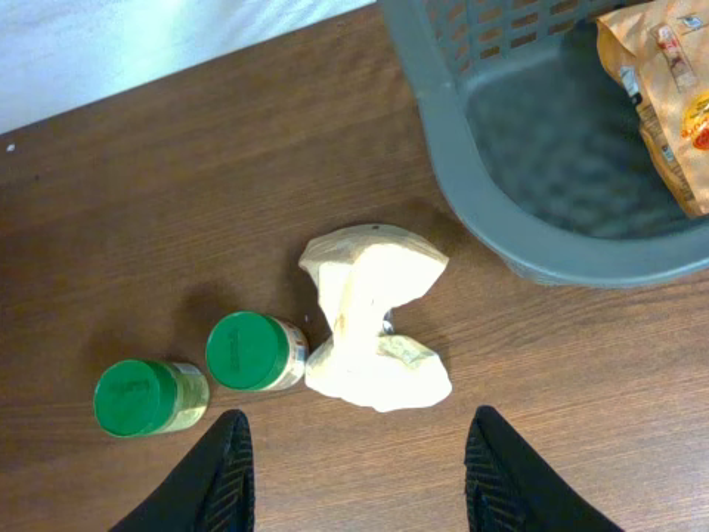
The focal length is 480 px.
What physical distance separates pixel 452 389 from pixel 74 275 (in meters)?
0.45

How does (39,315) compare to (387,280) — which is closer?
(387,280)

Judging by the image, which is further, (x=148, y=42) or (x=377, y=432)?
(x=148, y=42)

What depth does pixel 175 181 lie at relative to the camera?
1.872ft

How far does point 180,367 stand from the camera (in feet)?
1.54

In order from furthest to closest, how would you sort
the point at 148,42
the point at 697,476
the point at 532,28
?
the point at 148,42 > the point at 532,28 > the point at 697,476

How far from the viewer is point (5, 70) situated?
22.19 inches

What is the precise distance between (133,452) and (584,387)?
0.45m

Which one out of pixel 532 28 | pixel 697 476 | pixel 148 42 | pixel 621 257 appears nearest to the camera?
pixel 621 257

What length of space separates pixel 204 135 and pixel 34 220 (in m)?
0.24

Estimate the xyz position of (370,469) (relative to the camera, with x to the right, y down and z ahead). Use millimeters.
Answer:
(15, 187, 440)

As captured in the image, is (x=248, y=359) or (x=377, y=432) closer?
(x=248, y=359)

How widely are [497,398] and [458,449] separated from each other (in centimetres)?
5.8

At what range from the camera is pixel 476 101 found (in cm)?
47.4

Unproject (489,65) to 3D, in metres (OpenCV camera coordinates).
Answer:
(0.134, -0.198, 0.466)

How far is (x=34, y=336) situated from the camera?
570 millimetres

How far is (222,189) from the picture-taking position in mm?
551

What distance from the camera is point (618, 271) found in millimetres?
168

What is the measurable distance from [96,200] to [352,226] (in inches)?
12.82

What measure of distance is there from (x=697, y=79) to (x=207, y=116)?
49.7cm

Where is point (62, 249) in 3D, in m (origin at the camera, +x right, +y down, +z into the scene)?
(-0.345, -0.020, 0.589)

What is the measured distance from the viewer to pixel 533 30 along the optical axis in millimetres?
437

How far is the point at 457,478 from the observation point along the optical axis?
419 mm
